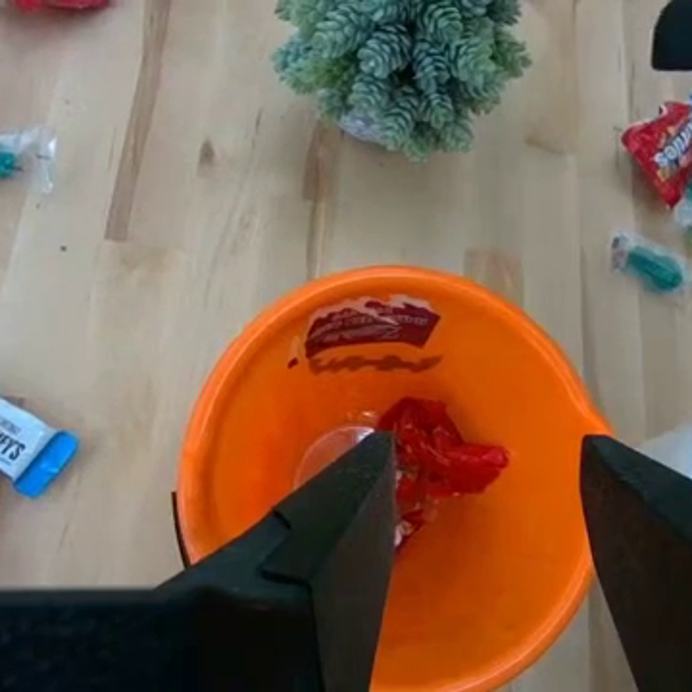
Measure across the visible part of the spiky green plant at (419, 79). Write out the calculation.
Physical size ≈ 12.5 cm
Edges: (283, 79), (508, 79)
Size in the image = 508 - 283 = 225 px
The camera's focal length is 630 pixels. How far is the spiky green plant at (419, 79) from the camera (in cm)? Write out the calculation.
Depth = focal length · physical size / size in the image = 630 · 12.5 / 225 = 35.0 cm
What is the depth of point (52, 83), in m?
0.374
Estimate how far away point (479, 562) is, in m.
0.306
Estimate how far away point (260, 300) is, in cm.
37.5
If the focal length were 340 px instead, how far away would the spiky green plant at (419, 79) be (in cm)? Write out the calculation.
Depth = focal length · physical size / size in the image = 340 · 12.5 / 225 = 18.9 cm
